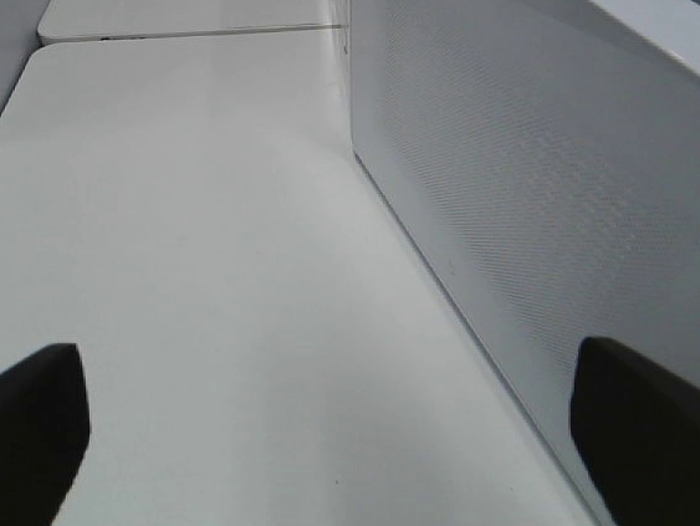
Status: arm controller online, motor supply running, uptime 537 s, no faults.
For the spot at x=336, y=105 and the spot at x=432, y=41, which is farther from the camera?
The spot at x=336, y=105

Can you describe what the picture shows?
Two dark gripper fingers are open over a plain white surface, with a tall light grey panel with a fine dotted texture standing along the right side.

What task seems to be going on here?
Unclear; the gripper looks empty.

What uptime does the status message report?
537 s

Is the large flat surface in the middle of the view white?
Yes, it's white.

